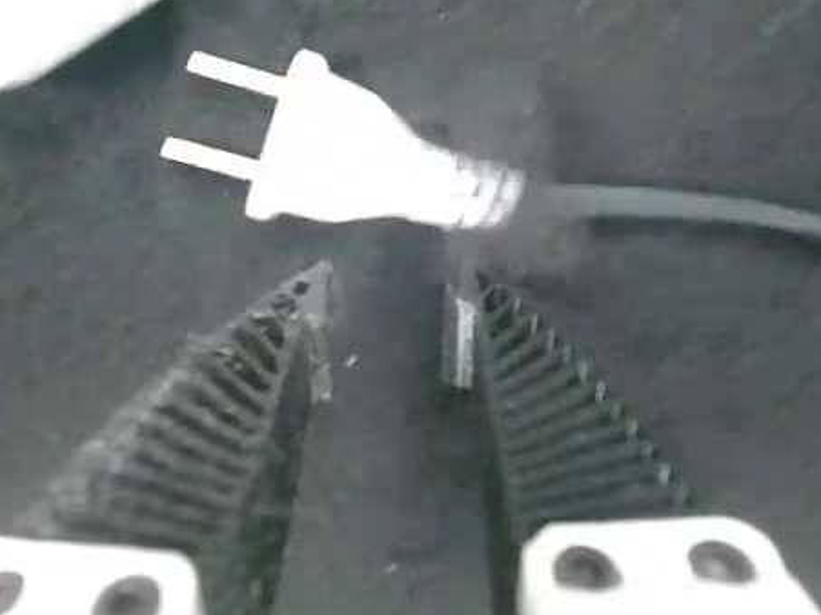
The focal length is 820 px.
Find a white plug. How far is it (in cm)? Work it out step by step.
Location: (341, 159)
Endpoints: (303, 217), (374, 95)
Size in pixels = sqrt((374 - 303)^2 + (217 - 95)^2) = 141 px
True size: about 2.2 cm
Distance from the camera = focal length * true size / size in pixels = 820 * 2.2 / 141 = 12.8 cm
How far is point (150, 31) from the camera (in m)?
0.124
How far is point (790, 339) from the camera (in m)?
0.148
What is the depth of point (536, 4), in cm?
12.9
